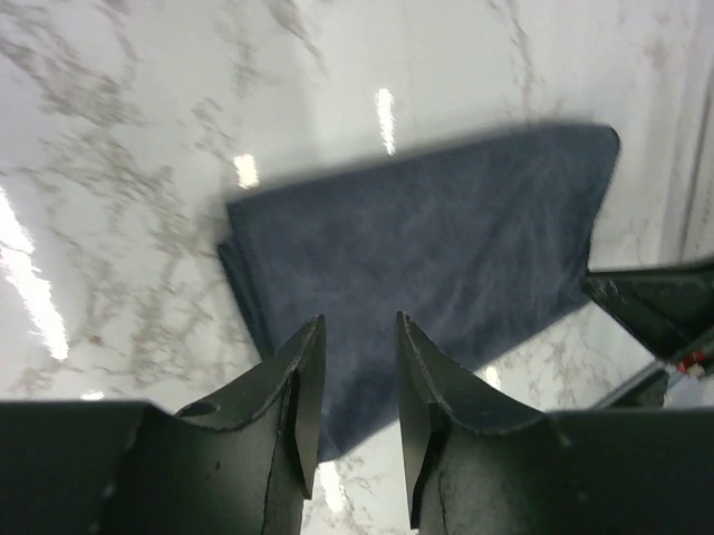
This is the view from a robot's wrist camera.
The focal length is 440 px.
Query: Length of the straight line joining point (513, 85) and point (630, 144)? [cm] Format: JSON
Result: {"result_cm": 16.7}
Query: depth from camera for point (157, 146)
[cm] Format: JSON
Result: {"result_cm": 19.8}
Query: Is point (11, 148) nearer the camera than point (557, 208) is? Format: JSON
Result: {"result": true}
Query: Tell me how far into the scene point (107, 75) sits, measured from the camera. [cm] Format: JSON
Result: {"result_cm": 18.0}
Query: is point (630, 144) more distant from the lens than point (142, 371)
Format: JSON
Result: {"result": true}
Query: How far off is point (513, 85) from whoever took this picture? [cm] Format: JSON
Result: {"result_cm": 29.6}
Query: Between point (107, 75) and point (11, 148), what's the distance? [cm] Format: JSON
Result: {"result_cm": 4.7}
